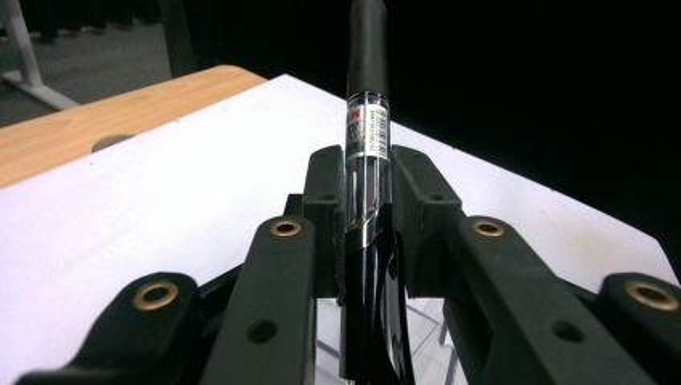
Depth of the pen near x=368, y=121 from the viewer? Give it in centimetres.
11.4

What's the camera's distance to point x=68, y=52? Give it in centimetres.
173.4

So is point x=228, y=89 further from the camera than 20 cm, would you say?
Yes.

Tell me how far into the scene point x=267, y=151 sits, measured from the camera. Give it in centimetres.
33.7

